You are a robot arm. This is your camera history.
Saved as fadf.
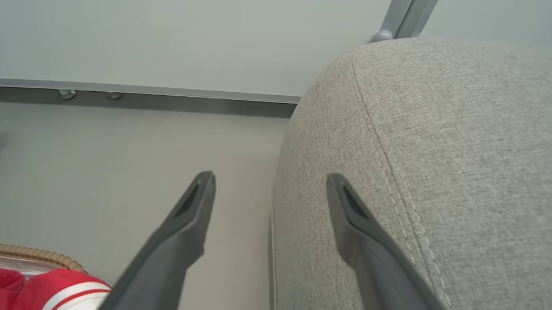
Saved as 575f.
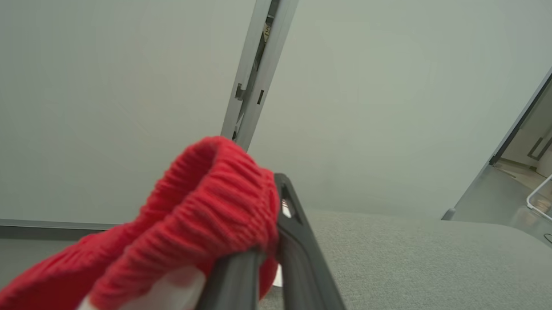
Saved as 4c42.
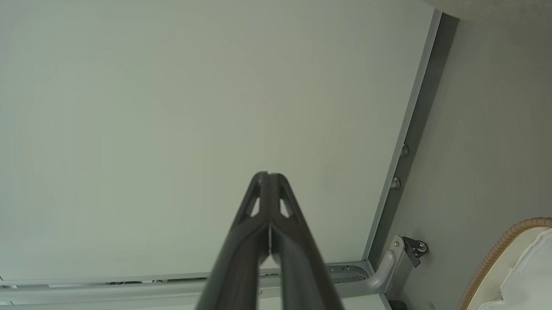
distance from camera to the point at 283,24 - 22.3 in
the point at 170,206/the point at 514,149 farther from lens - The point at 170,206
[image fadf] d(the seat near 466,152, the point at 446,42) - 5.6 in
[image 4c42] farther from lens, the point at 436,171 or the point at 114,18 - The point at 436,171
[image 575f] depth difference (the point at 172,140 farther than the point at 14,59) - 7.1 in
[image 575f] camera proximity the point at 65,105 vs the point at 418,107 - The point at 65,105
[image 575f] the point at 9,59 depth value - 18.1 in
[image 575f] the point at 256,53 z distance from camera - 25.2 in
